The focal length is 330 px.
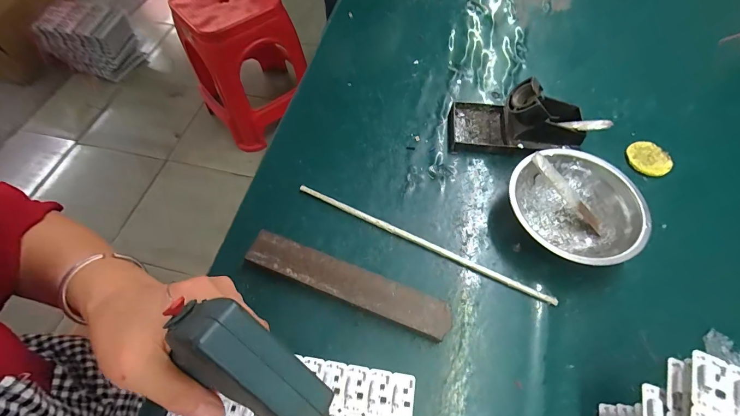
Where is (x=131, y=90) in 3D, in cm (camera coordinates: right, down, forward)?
(-97.2, -48.0, 135.2)

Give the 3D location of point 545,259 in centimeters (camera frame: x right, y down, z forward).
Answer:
(18.1, 5.3, 34.0)

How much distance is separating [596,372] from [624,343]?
0.040m

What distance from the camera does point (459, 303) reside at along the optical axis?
316mm

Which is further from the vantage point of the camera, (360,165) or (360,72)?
(360,72)

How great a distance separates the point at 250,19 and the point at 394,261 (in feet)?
2.946

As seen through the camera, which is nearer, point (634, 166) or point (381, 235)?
point (381, 235)

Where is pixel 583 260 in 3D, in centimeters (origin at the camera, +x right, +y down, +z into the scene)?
(19.2, 4.7, 29.8)

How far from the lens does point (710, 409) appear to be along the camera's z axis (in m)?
0.203

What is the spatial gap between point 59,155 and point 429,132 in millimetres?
1428

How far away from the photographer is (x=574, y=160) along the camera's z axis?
1.176ft

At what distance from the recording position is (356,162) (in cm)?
40.2

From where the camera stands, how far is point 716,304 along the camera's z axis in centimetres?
31.0

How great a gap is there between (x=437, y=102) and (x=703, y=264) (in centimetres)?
33.1

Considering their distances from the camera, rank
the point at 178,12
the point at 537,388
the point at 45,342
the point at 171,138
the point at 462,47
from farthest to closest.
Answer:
the point at 171,138 > the point at 178,12 > the point at 462,47 > the point at 45,342 > the point at 537,388

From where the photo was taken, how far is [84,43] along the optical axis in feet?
4.087

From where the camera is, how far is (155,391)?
0.188 m

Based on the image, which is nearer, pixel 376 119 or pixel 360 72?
pixel 376 119

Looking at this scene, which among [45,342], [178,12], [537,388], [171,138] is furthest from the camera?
[171,138]

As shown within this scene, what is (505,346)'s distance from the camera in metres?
0.297

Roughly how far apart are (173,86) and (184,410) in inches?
56.13

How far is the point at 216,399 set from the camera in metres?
0.204

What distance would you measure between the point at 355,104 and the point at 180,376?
36.3 cm
